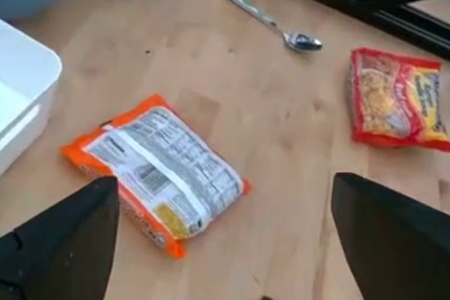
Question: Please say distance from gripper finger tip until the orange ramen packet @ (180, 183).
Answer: around 28.0 cm

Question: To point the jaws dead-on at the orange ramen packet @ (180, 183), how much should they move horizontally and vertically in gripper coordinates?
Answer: left: 1.2 cm and down: 13.6 cm

